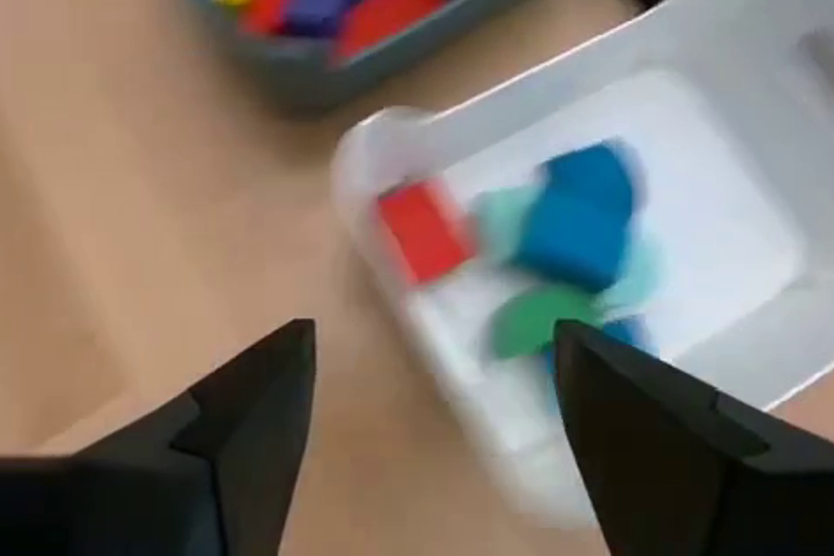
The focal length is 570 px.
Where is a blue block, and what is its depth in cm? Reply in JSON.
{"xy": [576, 236], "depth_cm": 21.9}
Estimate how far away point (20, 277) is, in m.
0.243
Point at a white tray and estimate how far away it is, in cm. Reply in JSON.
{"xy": [790, 152], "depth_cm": 24.5}
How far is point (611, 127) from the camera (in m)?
0.267
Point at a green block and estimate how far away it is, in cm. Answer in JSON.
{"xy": [525, 319], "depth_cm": 22.4}
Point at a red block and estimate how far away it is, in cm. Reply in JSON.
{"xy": [403, 2], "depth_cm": 26.2}
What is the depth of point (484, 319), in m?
0.244
